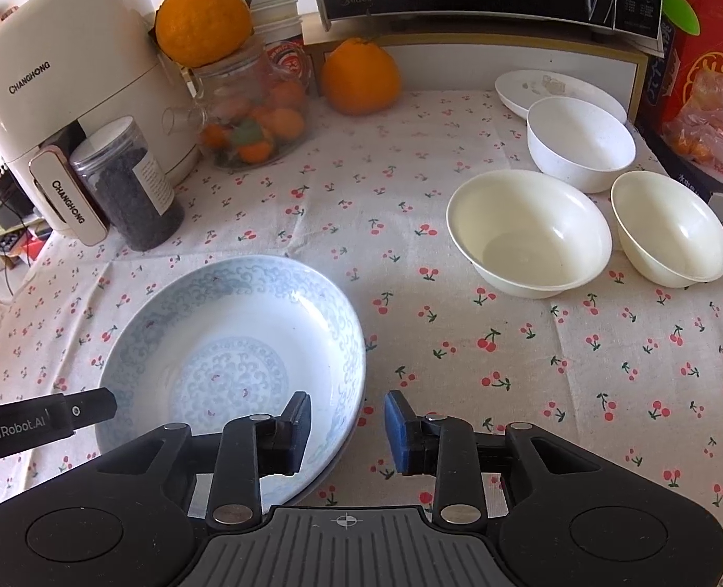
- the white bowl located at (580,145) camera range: 13.4 inches
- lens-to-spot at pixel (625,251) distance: 9.8 inches
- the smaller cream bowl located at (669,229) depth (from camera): 10.2 inches
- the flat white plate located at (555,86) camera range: 17.6 inches
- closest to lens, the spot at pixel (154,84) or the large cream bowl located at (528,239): the large cream bowl located at (528,239)
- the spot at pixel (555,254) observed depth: 10.6 inches
